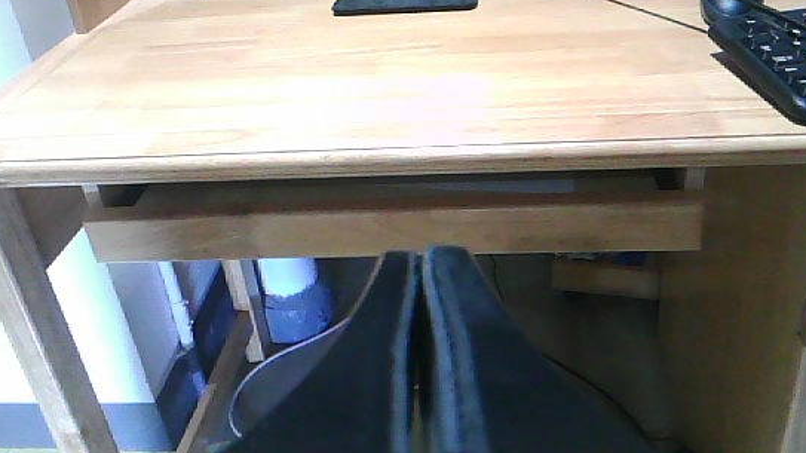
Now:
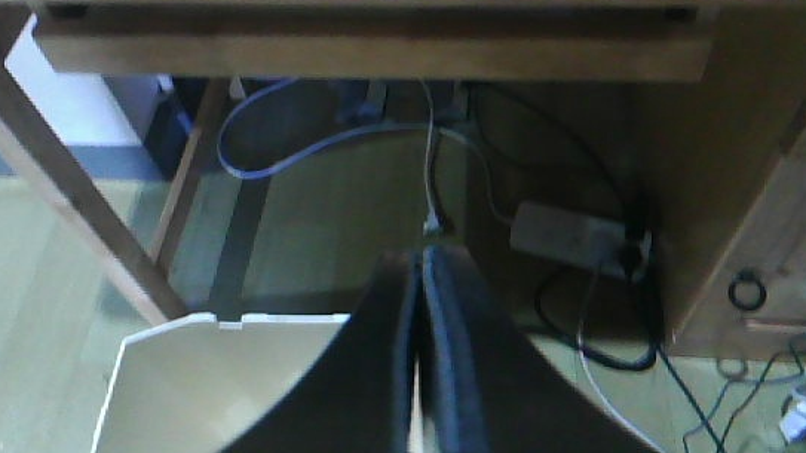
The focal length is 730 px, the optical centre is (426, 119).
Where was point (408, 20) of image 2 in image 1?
[422, 193]
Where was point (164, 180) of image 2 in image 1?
[170, 448]
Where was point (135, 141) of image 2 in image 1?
[148, 398]
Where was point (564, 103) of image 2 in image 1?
[591, 360]
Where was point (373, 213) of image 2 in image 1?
out of view
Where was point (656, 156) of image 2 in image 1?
[692, 406]
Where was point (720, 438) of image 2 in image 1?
out of view
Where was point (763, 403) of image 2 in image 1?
out of view
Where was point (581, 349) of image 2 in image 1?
out of view
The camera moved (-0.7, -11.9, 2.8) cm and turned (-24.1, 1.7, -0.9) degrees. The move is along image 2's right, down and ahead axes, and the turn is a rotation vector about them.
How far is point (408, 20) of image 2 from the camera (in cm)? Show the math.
In image 1: (422, 193)
Lens distortion: small
Corrected for the turn = (422, 193) rotated by (24.1, -1.7, 0.9) degrees = (401, -123)
Parallax in y = -123 − 20 = -143 px
Pixels from centre = -123 − 119 = -242 px
Depth = (focal length × move down − pixels from centre × move ahead) / parallax = (730 × (-11.9) − (-242) × 2.8) / (-143) = (-8687 − (-677.6)) / (-143) = -8009.4 / (-143) = 56.0 cm
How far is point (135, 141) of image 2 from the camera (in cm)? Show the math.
In image 1: (148, 398)
Lens distortion: small
Corrected for the turn = (148, 398) rotated by (24.1, -1.7, 0.9) degrees = (140, 75)
Parallax in y = 75 − 141 = -66 px
Pixels from centre = 75 − 119 = -44 px
Depth = (focal length × move down − pixels from centre × move ahead) / parallax = (730 × (-11.9) − (-44) × 2.8) / (-66) = (-8687 − (-123.2)) / (-66) = -8563.8 / (-66) = 129.8 cm
